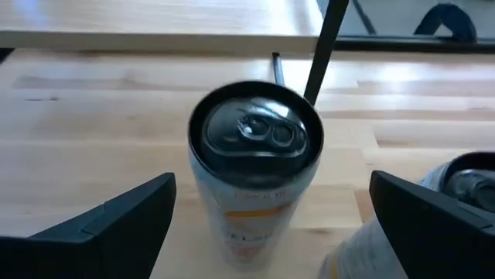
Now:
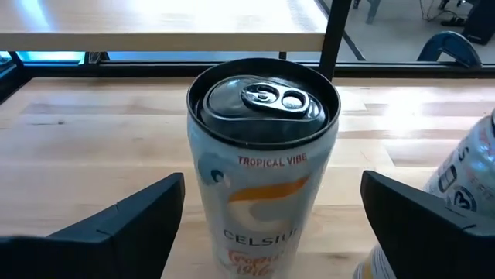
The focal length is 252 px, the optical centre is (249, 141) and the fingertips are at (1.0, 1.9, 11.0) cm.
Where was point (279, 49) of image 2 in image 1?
[273, 50]
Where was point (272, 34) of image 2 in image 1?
[267, 36]
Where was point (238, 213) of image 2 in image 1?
[233, 222]
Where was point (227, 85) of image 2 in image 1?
[225, 113]
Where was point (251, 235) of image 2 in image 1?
[244, 235]
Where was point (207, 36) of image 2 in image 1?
[203, 37]
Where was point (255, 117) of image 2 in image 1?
[248, 152]
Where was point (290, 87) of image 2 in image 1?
[281, 118]
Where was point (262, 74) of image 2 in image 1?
[256, 97]
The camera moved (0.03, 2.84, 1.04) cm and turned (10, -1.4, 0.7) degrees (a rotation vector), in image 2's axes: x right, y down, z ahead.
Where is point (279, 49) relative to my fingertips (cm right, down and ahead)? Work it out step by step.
In image 1: (273, 50)
Lens distortion: small
With the camera's turn undone = (273, 50) rotated by (-10, 1.4, -0.7) degrees = (277, 97)
Shift in y = 97 − 49 = 48 px
Pixels from centre = 97 − 141 = -44 px
Depth = (focal length × move down − pixels from centre × move ahead) ÷ shift = (252 × 2.84 − (-44) × 1.04) ÷ 48 = (715.68 − (-45.76)) ÷ 48 = 761.44 ÷ 48 = 15.9 cm
Right of the camera = (x − centre x) × depth ÷ focal length = (279 − 249) × 15.9 ÷ 252 = 1.9 cm
Down from the camera = (y − centre y) × depth ÷ focal length = (49 − 141) × 15.9 ÷ 252 = -5.8 cm
From the fingertips = (right, down, depth) − fingertips = (1.9, -5.8, 15.9) − (1.0, 1.9, 11.0) = (0.9, -7.7, 4.9) cm
Between the fingers? no
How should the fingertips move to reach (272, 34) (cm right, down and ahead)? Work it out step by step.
In image 1: (267, 36)
Lens distortion: small
With the camera's turn undone = (267, 36) rotated by (-10, 1.4, -0.7) degrees = (271, 84)
Shift in y = 84 − 34 = 50 px
Pixels from centre = 84 − 141 = -57 px
Depth = (focal length × move down − pixels from centre × move ahead) ÷ shift = (252 × 2.84 − (-57) × 1.04) ÷ 50 = (715.68 − (-59.28)) ÷ 50 = 774.96 ÷ 50 = 15.5 cm
Right of the camera = (x − centre x) × depth ÷ focal length = (272 − 249) × 15.5 ÷ 252 = 1.4 cm
Down from the camera = (y − centre y) × depth ÷ focal length = (34 − 141) × 15.5 ÷ 252 = -6.6 cm
From the fingertips = (right, down, depth) − fingertips = (1.4, -6.6, 15.5) − (1.0, 1.9, 11.0) = (0.4, -8.5, 4.5) cm
Between the fingers? no
